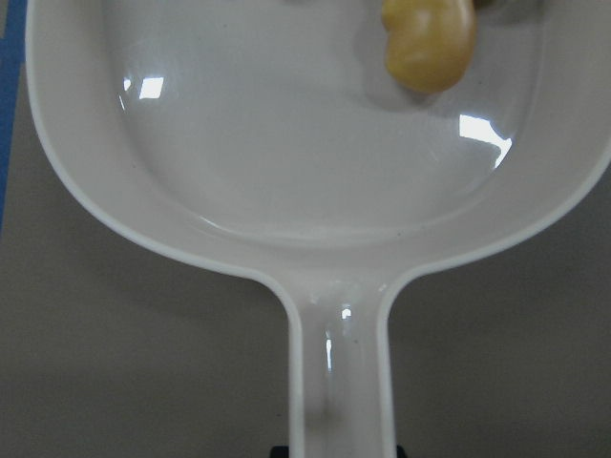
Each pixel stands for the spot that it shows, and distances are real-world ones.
the spot at (39, 185)–the spot at (241, 428) distance ... 6.0 in
range to the spot at (56, 61) ... 6.9 in
d(the spot at (540, 430), the spot at (256, 34)) ... 9.1 in
depth of the spot at (540, 430) ... 8.4 in
the spot at (256, 34) depth estimate ... 8.1 in
the spot at (454, 281)–the spot at (165, 221) distance ... 5.3 in
